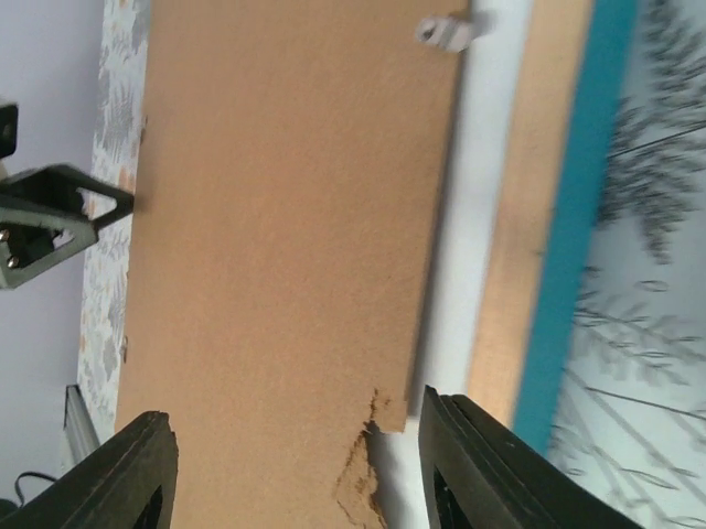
The off-center distance of the brown backing board at pixel [556, 33] from the gripper centerline is 0.06m right.
The axial distance from the jaws to the brown backing board at pixel [556, 33] is 0.05m.
